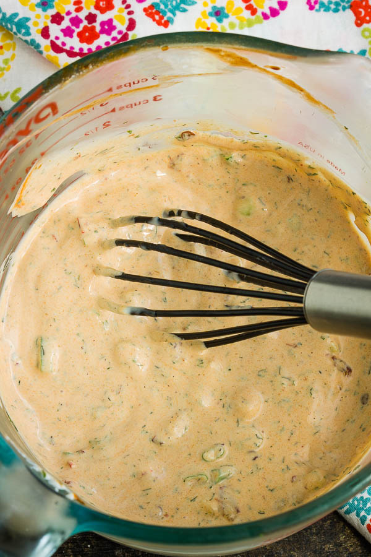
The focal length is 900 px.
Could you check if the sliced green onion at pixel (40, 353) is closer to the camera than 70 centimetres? yes
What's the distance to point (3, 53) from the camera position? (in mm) 362 millimetres
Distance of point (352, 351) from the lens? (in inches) 12.8 inches
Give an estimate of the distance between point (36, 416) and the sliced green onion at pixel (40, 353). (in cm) 2.2 centimetres
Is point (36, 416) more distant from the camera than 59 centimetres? no
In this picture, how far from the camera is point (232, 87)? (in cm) 32.0 centimetres
